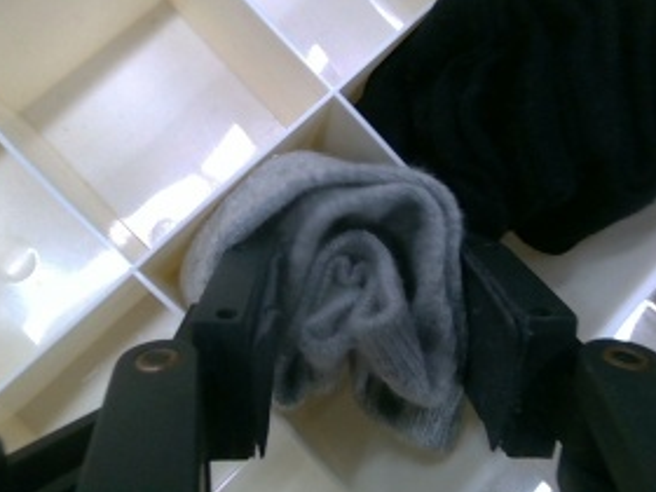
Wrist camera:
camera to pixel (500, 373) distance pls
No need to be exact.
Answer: Approximately 73 millimetres
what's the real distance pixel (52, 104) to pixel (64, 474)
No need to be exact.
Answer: Approximately 117 millimetres
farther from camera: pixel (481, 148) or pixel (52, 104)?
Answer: Pixel (52, 104)
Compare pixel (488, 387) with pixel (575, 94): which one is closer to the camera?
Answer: Pixel (488, 387)
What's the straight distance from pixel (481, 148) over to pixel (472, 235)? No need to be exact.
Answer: Approximately 18 millimetres
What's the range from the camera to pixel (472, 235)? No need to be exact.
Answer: Approximately 103 millimetres
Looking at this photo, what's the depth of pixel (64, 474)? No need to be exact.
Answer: Approximately 61 millimetres
